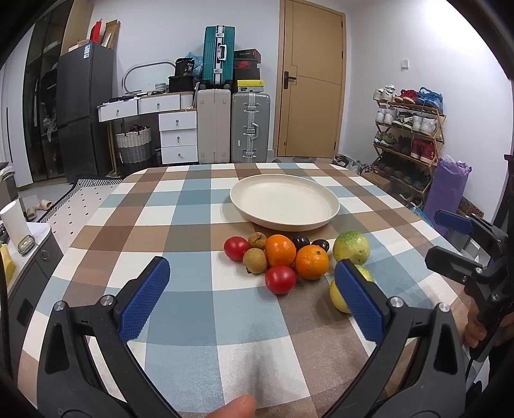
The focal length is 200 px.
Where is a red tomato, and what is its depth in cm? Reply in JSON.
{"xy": [281, 277], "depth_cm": 20.2}
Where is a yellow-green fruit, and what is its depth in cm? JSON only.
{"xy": [352, 246], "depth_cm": 22.3}
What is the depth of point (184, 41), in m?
1.903
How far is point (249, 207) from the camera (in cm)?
38.6
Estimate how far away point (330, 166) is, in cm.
67.9
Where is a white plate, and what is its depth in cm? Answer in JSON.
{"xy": [282, 202], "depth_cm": 40.9}
